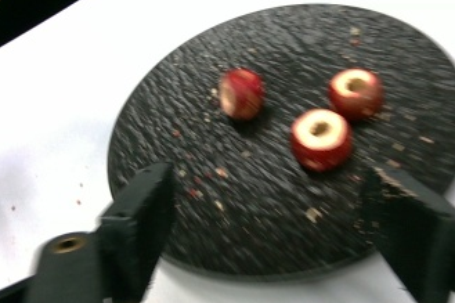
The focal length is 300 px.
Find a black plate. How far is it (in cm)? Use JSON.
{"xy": [248, 235], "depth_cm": 14.3}
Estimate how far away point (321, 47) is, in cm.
21.1
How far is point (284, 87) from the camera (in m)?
0.20
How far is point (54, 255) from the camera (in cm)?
6.1
